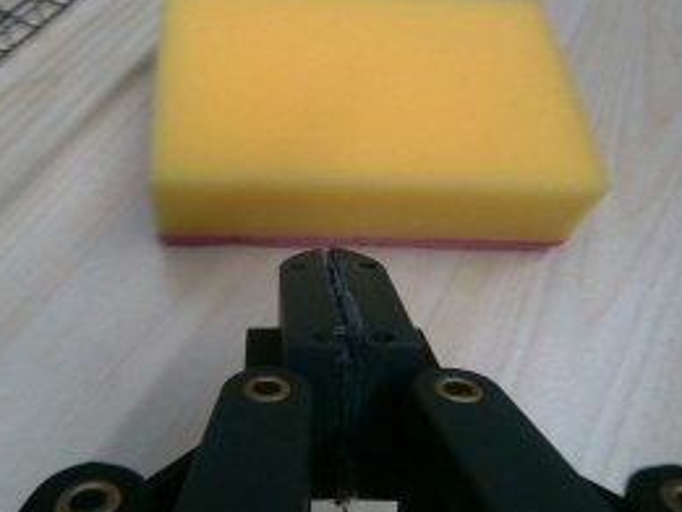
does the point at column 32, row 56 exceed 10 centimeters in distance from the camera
Yes

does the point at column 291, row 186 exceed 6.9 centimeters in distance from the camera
Yes

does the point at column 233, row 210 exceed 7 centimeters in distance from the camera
Yes

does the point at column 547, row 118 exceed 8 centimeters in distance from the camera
Yes

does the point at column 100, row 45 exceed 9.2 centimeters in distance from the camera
Yes

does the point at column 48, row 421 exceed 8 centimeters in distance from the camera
Yes

